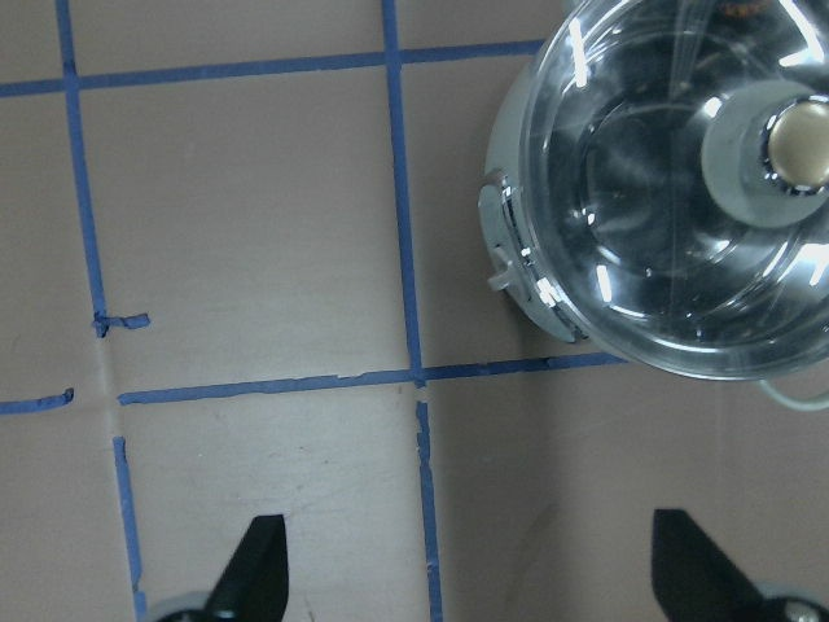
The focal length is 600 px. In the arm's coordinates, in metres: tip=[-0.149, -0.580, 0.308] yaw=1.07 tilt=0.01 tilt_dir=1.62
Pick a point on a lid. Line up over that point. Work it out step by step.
Lid: at (675, 132)
Spot straight below the gripper: (430, 346)
Offset right in the picture ≈ 0.163 m
Offset up in the picture ≈ 0.151 m
Picture right, in the arm's axes = (cos(yaw), sin(yaw)) = (cos(1.07), sin(1.07)) = (0.480, 0.877)
Picture up, in the arm's axes = (-sin(yaw), cos(yaw)) = (-0.877, 0.480)
Move = offset right × picture right + offset up × picture up = 0.163 × (0.480, 0.877) + 0.151 × (-0.877, 0.480) = (-0.054, 0.215) m
Target = tip + move = (-0.149, -0.580) + (-0.054, 0.215) = (-0.203, -0.365) m
Distance to move = √((-0.054)² + 0.215²) = 0.222 m
Lined up to begin with (within 0.02 m)? 0.222 ≥ 0.02, so no
